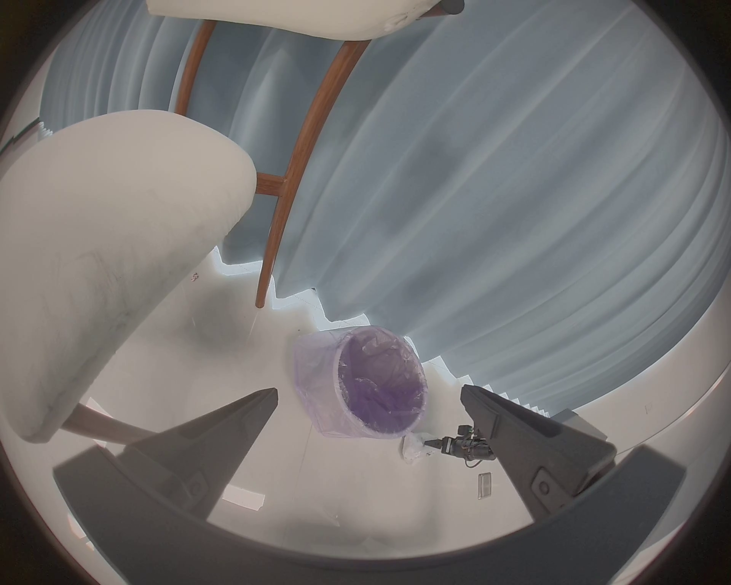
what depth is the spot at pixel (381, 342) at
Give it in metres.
0.498

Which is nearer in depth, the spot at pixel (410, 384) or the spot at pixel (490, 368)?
spot at pixel (410, 384)

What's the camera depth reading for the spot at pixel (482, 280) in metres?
0.450

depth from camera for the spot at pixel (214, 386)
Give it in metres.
0.414

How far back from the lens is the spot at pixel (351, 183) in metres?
0.358

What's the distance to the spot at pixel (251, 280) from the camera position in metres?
0.591

